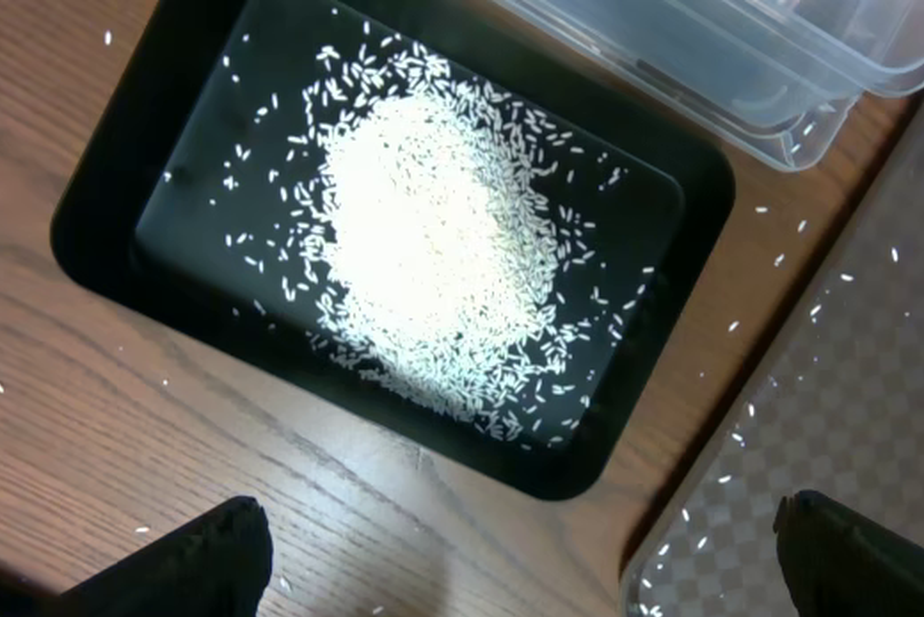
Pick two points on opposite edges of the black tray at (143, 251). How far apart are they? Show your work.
Actual size: about 28.0 cm
Opposite edges: (124, 74), (670, 330)
Apparent size = sqrt((670 - 124)^2 + (330 - 74)^2) = 603 px
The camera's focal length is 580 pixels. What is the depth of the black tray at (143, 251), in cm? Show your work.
Distance = focal length * actual size / apparent size = 580 * 28.0 / 603 = 26.9 cm
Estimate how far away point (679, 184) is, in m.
0.307
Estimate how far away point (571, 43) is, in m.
0.299
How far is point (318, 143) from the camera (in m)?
0.292
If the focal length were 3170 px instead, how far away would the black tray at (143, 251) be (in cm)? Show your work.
Distance = focal length * actual size / apparent size = 3170 * 28.0 / 603 = 147.2 cm
